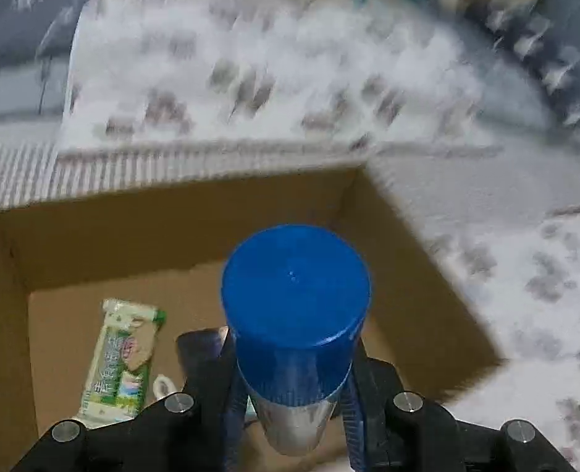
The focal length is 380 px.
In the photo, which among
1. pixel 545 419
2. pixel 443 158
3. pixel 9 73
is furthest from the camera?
pixel 443 158

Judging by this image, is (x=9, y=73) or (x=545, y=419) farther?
(x=9, y=73)

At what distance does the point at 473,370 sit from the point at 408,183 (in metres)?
0.347

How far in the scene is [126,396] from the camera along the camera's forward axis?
24.8cm

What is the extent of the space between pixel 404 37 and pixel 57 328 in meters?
0.792

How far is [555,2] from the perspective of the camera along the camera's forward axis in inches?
39.58

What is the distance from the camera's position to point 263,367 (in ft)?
0.245

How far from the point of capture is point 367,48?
2.114 feet

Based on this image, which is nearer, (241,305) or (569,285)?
(241,305)

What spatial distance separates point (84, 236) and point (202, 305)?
0.400ft

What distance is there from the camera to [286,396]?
82mm

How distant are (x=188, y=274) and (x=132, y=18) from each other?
1.381ft

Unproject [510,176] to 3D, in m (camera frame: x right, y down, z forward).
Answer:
(0.439, -0.118, 0.661)

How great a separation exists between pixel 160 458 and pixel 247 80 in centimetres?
57.2

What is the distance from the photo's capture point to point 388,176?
21.26 inches

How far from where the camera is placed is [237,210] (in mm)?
320

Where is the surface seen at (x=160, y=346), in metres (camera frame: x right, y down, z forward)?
(-0.109, 0.092, 0.297)

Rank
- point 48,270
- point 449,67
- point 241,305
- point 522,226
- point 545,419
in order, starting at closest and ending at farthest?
point 241,305 → point 48,270 → point 545,419 → point 522,226 → point 449,67

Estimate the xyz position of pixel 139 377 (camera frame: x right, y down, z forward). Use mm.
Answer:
(-115, 108, 261)

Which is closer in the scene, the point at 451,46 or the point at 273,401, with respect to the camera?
the point at 273,401

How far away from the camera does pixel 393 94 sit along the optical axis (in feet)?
2.171

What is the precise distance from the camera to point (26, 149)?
16.09 inches

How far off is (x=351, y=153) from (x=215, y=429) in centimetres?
51.7
